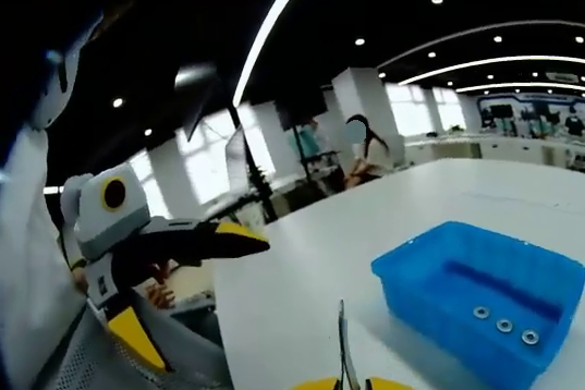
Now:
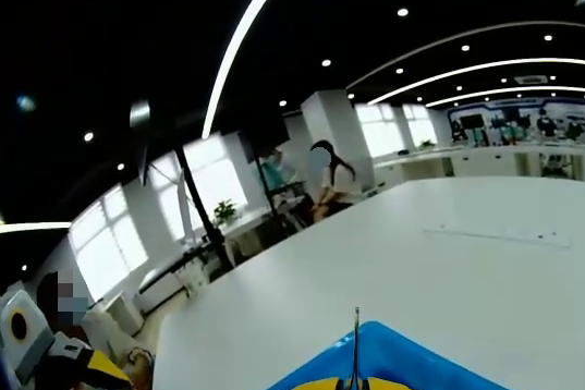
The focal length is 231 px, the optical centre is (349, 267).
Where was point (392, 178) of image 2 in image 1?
[422, 157]
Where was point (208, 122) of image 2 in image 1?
[239, 92]
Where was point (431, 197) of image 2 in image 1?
[466, 171]
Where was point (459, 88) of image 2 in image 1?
[490, 77]
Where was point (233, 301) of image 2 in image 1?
[297, 235]
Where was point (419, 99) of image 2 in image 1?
[450, 84]
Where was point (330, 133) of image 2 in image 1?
[361, 109]
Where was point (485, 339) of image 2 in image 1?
hidden
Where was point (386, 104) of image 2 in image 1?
[416, 85]
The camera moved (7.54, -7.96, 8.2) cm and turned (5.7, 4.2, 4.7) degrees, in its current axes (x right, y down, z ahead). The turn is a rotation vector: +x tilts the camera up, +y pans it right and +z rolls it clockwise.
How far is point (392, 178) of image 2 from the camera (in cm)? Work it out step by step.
In image 1: (422, 157)
Lens distortion: too large to triangulate
Depth ≈ 296.7 cm
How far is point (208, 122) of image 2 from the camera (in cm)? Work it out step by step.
In image 1: (239, 92)
Lens distortion: too large to triangulate
Depth ≈ 254.0 cm
